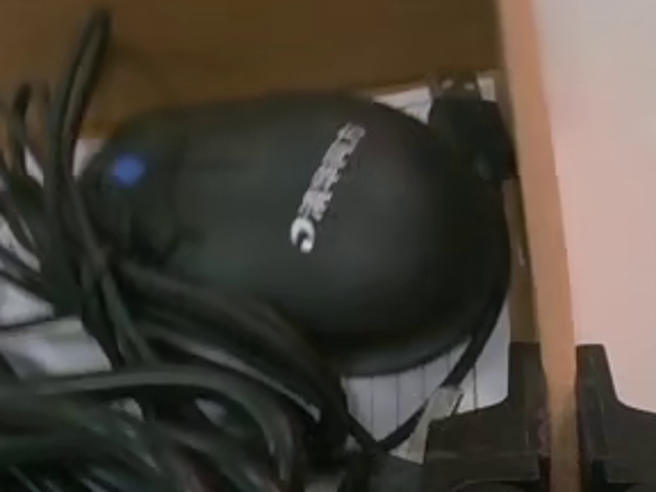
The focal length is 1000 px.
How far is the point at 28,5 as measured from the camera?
0.750ft

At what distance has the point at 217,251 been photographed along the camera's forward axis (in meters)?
0.191

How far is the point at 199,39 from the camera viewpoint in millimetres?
233

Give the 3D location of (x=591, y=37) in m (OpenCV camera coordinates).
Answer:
(0.061, -0.048, 0.230)

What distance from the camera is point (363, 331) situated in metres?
0.184

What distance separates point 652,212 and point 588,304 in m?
0.023

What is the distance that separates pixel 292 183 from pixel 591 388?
7.7 cm

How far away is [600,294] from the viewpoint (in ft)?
0.648

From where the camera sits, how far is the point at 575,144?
8.60 inches

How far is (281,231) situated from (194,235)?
0.057 ft

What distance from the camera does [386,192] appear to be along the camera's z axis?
0.186m

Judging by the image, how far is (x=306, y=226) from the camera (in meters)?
0.186

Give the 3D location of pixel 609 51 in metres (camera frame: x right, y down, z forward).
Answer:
(0.064, -0.044, 0.225)

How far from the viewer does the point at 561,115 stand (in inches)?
8.84

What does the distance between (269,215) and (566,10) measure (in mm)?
97

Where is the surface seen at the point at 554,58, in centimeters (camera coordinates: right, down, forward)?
(5.3, -4.4, 23.3)
